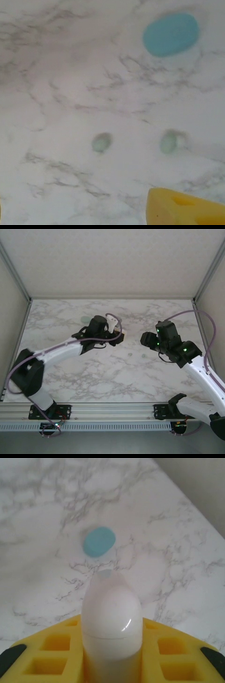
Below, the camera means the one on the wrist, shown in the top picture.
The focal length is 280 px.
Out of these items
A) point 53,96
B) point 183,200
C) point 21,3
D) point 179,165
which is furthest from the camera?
point 21,3

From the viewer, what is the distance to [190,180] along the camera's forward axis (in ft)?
0.993

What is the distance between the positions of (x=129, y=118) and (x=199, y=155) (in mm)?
84

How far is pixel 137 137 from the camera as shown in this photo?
1.067ft

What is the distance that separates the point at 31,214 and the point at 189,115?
0.749ft

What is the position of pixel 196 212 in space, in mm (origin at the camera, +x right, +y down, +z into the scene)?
(22, 26, 77)

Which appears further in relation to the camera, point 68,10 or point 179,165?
point 68,10

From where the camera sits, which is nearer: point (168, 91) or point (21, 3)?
point (168, 91)

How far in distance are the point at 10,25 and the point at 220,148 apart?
0.338m

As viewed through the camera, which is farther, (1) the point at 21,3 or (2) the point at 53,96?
(1) the point at 21,3

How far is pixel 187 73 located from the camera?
32.0 cm

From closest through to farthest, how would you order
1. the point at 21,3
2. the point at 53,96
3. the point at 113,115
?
the point at 113,115 < the point at 53,96 < the point at 21,3

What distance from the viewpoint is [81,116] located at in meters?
0.349

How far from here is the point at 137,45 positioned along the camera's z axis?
342mm

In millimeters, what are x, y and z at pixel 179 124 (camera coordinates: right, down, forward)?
(72, 12, 314)

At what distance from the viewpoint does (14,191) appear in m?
0.361

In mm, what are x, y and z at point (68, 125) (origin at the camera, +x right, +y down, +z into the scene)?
(-57, 17, 353)

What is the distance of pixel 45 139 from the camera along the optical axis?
36.0 centimetres

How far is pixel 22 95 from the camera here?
1.252 ft

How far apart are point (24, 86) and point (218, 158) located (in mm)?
261

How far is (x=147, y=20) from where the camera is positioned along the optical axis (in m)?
0.343

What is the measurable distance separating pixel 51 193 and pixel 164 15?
26.1 centimetres

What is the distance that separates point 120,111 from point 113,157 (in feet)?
0.180
